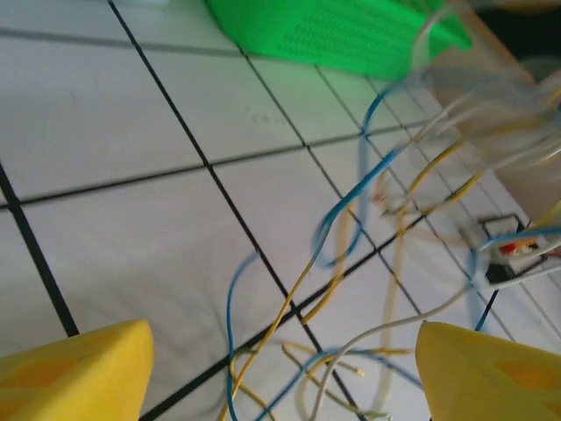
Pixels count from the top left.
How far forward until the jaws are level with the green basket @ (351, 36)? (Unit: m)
Roughly 0.293 m.
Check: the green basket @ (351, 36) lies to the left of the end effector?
No.
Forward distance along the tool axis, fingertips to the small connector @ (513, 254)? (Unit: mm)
Roughly 239 mm.
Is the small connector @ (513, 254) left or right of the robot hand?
Right.
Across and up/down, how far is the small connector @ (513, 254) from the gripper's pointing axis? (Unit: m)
Right by 0.246 m, down by 0.130 m.
